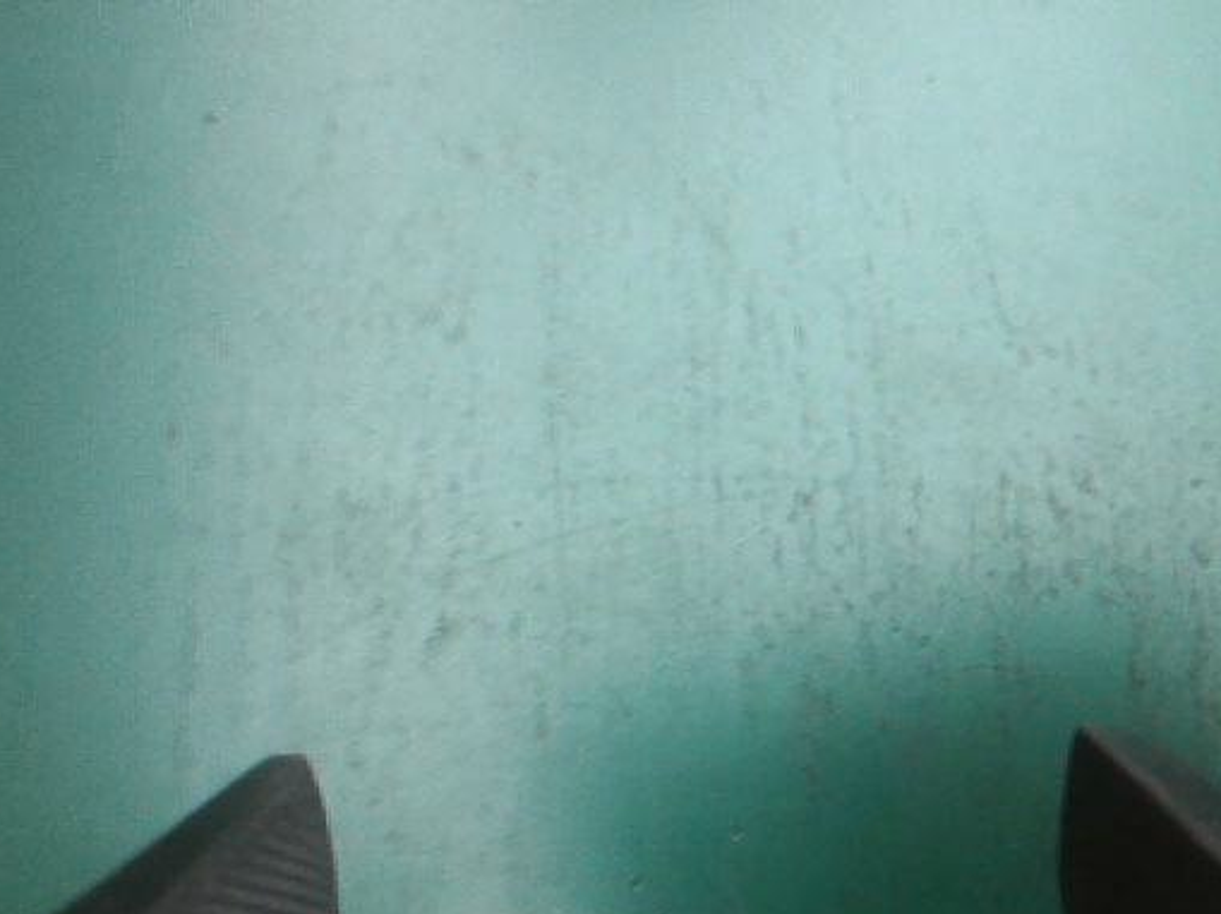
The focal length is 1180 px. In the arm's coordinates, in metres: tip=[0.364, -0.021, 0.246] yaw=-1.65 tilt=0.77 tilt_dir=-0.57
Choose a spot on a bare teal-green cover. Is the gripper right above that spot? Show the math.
Bare teal-green cover: pixel (692, 433)
Going straight down, the gripper lands at: (368, 868)
Error right in the image ≈ 0.084 m
Error up in the image ≈ 0.119 m
Image right, in the arm's axes = (cos(yaw), sin(yaw)) = (cos(-1.65), sin(-1.65)) = (-0.079, -0.997)
Image up, in the arm's axes = (-sin(yaw), cos(yaw)) = (0.997, -0.079)
Move = error right × image right + error up × image up = 0.084 × (-0.079, -0.997) + 0.119 × (0.997, -0.079) = (0.112, -0.093) m
New position = tip + move = (0.364, -0.021) + (0.112, -0.093) = (0.476, -0.114) m
Length of the move = √(0.112² + (-0.093)²) = 0.146 m
Lined up (within 0.02 m)? 0.146 ≥ 0.02, so no
